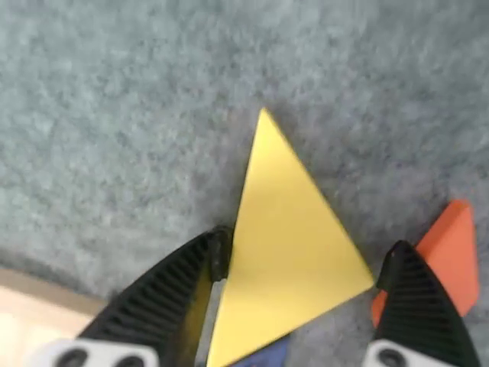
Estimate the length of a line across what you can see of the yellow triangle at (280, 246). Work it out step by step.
Real size ≈ 4.4 cm
Edges: (234, 237), (366, 265)
Size in pixels = √((366 - 234)² + (265 - 237)²) = 135 px
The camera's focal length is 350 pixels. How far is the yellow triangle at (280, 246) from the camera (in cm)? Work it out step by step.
Depth = focal length × real size / size in pixels = 350 × 4.4 / 135 = 11.4 cm
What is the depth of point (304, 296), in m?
0.117
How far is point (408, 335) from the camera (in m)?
0.079
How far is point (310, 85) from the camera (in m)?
0.105
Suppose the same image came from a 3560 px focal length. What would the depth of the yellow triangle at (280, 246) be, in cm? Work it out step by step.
Depth = focal length × real size / size in pixels = 3560 × 4.4 / 135 = 116.0 cm
